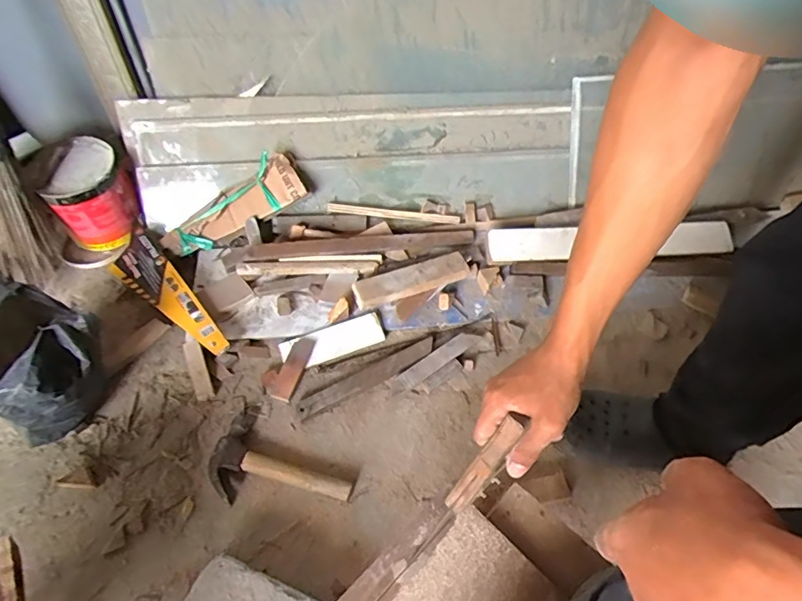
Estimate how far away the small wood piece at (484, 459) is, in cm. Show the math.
Endpoints: (522, 416), (452, 511)
Actual size: about 10.7 cm
Size in the image = sqrt((522 - 452)^2 + (511 - 416)^2) = 118 px
Focal length: about 510 px
Distance = focal length * actual size / size in the image = 510 * 10.7 / 118 = 46.2 cm
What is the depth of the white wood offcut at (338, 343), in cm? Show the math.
Endpoints: (282, 360), (381, 326)
Actual size: about 18.8 cm
Size in the image = sqrt((381 - 282)^2 + (360 - 326)^2) = 105 px
Distance = focal length * actual size / size in the image = 510 * 18.8 / 105 = 91.3 cm
